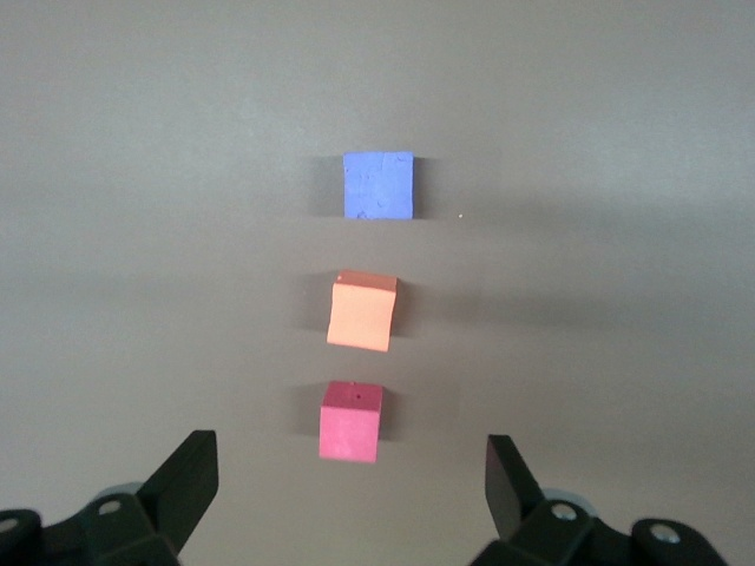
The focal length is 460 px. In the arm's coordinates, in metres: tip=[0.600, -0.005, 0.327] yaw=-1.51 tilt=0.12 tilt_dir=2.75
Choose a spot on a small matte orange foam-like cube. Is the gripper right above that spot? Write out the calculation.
Small matte orange foam-like cube: at (362, 295)
Spot straight below the gripper: (384, 298)
Gap right in the image ≈ -0.021 m
Gap up in the image ≈ 0.003 m
Image right, in the arm's axes = (cos(yaw), sin(yaw)) = (cos(-1.51), sin(-1.51)) = (0.061, -0.998)
Image up, in the arm's axes = (-sin(yaw), cos(yaw)) = (0.998, 0.061)
Move = gap right × image right + gap up × image up = -0.021 × (0.061, -0.998) + 0.003 × (0.998, 0.061) = (0.002, 0.021) m
Goal = tip + move = (0.600, -0.005) + (0.002, 0.021) = (0.602, 0.016) m
Length of the move = √(0.002² + 0.021²) = 0.021 m
Lined up (within 0.02 m)? 0.021 ≥ 0.02, so no
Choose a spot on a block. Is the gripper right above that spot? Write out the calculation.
Block: at (379, 177)
Spot straight below the gripper: (384, 298)
Gap right in the image ≈ -0.002 m
Gap up in the image ≈ 0.110 m
Image right, in the arm's axes = (cos(yaw), sin(yaw)) = (cos(-1.51), sin(-1.51)) = (0.061, -0.998)
Image up, in the arm's axes = (-sin(yaw), cos(yaw)) = (0.998, 0.061)
Move = gap right × image right + gap up × image up = -0.002 × (0.061, -0.998) + 0.110 × (0.998, 0.061) = (0.110, 0.009) m
Goal = tip + move = (0.600, -0.005) + (0.110, 0.009) = (0.710, 0.004) m
Length of the move = √(0.110² + 0.009²) = 0.110 m
Lined up (within 0.02 m)? 0.110 ≥ 0.02, so no
